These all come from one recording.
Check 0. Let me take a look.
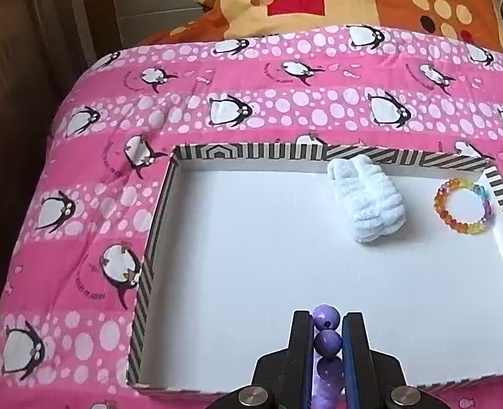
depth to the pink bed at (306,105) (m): 0.435
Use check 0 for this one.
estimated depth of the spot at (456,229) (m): 0.322
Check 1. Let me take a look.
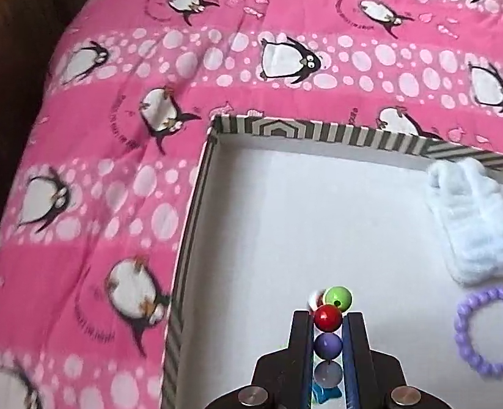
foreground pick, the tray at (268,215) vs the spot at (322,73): tray at (268,215)
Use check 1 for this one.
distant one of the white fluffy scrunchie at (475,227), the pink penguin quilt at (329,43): pink penguin quilt
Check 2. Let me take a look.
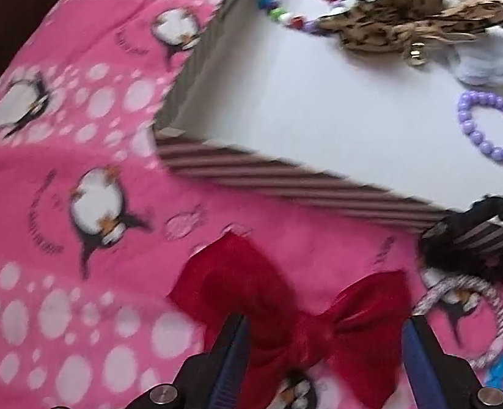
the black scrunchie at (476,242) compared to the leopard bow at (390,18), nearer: black scrunchie
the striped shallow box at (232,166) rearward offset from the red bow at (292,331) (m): 0.027
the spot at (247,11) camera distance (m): 0.250
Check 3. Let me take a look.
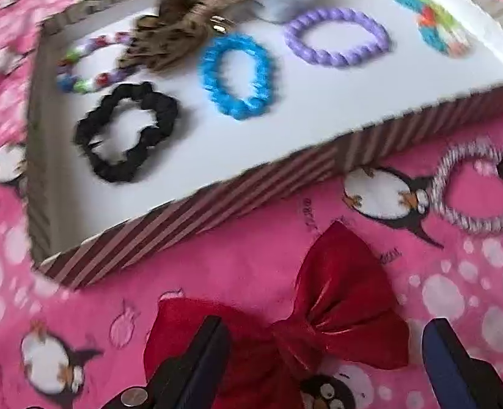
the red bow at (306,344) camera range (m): 0.133
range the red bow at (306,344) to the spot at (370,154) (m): 0.099
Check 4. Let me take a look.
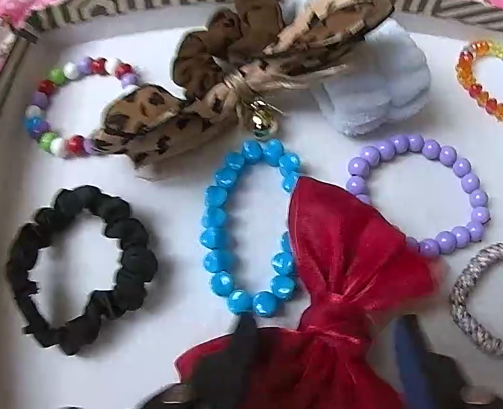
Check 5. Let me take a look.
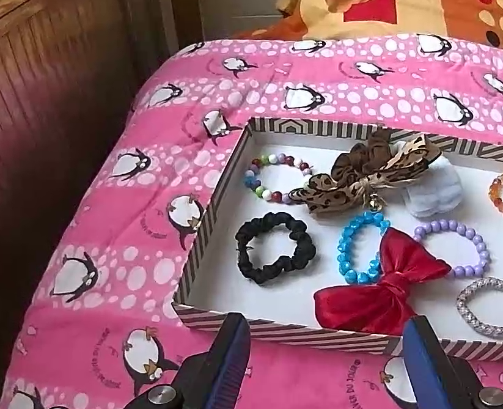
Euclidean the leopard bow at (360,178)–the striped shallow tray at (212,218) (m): 0.140
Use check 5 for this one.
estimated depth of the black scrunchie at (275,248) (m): 0.311
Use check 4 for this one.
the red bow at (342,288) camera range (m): 0.122
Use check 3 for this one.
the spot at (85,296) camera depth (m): 0.174
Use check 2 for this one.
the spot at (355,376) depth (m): 0.140
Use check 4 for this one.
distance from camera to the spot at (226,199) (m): 0.153
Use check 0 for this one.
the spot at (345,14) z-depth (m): 0.507
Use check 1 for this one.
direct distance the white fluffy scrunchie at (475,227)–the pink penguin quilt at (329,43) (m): 0.207
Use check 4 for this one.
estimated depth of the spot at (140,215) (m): 0.156
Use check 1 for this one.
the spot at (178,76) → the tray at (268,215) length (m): 0.144
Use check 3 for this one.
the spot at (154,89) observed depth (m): 0.218
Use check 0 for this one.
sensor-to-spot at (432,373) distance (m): 0.239
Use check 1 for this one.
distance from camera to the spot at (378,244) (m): 0.235
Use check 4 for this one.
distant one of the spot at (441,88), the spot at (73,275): spot at (441,88)
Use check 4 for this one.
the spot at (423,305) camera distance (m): 0.139
